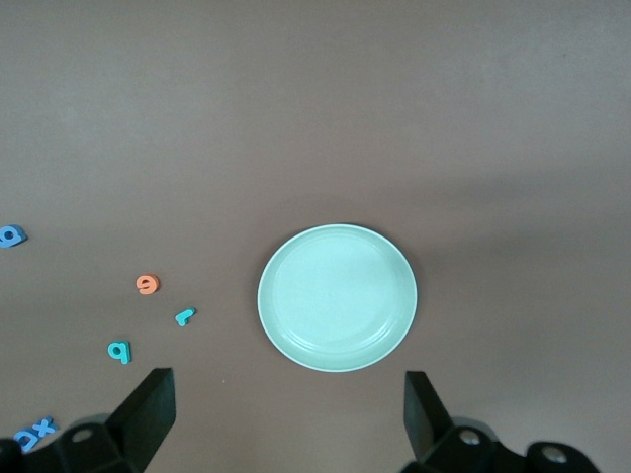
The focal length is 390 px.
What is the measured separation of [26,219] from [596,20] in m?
0.713

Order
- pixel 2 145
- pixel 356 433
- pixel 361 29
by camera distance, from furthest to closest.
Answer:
pixel 356 433
pixel 2 145
pixel 361 29

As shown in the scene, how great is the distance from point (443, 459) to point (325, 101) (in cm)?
41.6

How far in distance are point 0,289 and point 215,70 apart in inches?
15.73

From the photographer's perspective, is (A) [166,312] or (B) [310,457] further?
(B) [310,457]

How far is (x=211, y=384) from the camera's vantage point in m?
0.545

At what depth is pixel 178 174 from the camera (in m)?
0.473

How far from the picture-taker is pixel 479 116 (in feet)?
1.500

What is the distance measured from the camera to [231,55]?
44.1 cm

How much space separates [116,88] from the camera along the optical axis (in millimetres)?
450

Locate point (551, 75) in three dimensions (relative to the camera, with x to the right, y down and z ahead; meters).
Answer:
(0.273, -0.187, 0.446)

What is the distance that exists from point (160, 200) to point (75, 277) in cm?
15.6

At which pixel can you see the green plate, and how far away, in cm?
(336,297), 50.8 cm

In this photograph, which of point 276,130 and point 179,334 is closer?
point 276,130

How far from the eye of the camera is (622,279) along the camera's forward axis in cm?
50.7

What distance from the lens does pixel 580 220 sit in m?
0.488

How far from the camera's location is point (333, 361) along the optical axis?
1.712 ft

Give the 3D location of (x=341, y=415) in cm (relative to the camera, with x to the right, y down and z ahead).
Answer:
(3.7, 25.7, 55.7)
